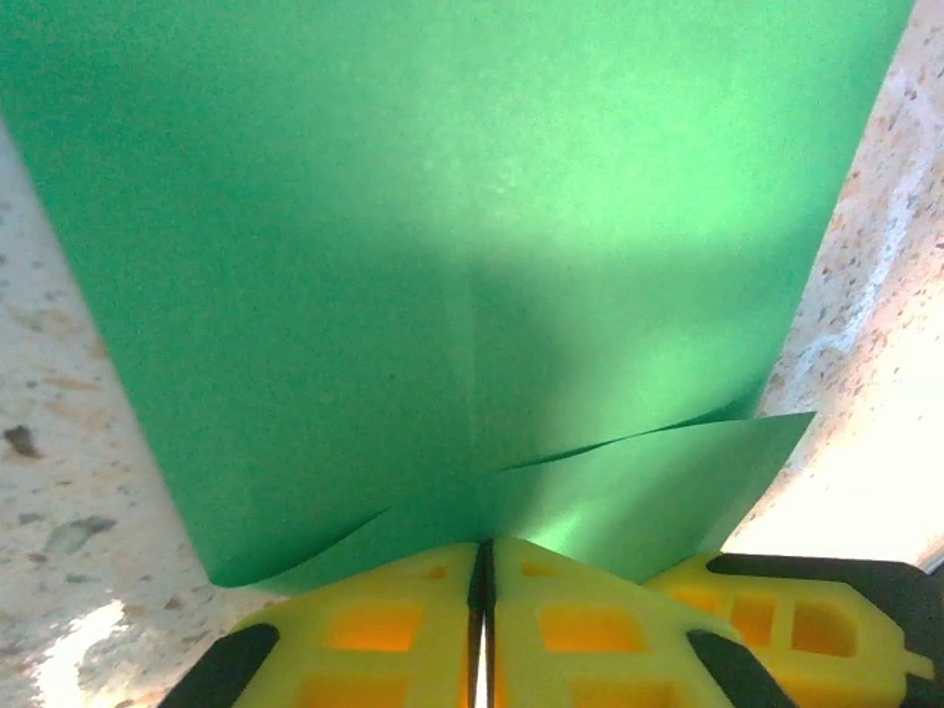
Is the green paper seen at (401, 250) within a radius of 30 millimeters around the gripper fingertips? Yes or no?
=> no
